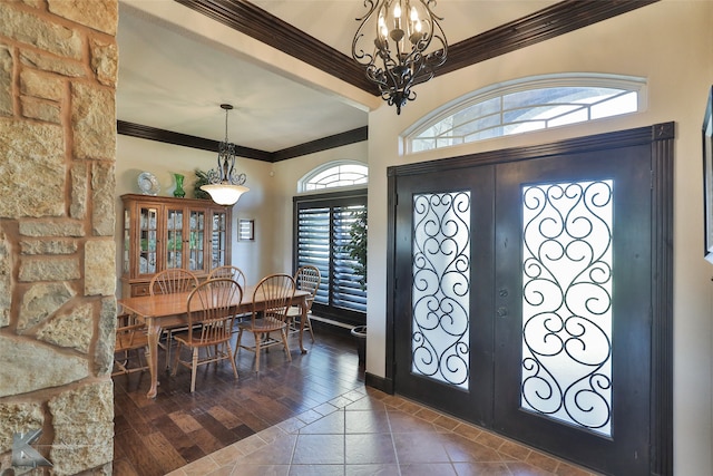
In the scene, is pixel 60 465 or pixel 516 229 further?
pixel 516 229

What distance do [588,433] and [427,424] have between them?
1.08 meters

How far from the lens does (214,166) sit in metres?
5.81

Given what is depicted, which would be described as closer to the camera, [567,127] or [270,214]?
[567,127]

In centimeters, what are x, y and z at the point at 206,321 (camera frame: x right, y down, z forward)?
(-144, 81, 349)

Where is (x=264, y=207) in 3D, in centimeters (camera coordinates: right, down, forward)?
(-164, -54, 645)

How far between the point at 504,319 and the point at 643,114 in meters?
1.54

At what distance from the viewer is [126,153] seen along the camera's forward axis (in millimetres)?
4914

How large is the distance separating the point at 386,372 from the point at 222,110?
3.52 metres

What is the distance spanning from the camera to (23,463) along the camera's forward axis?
1134 millimetres

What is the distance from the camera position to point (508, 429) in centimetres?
262

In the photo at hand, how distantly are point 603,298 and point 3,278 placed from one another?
2.88 meters

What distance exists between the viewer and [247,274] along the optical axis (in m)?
6.26

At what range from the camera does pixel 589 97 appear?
238cm

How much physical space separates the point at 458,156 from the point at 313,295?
269 centimetres

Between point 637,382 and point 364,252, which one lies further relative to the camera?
point 364,252

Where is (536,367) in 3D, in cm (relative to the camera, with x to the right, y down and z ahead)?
(125, 90, 251)

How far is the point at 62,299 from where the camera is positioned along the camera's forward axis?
3.99 feet

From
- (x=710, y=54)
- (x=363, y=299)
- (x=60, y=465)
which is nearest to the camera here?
(x=60, y=465)

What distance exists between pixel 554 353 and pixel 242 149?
5381 mm

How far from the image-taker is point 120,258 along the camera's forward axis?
4.84m

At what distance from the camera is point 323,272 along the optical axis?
5605 mm

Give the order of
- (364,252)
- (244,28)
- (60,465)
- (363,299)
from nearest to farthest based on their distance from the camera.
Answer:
(60,465) → (244,28) → (364,252) → (363,299)
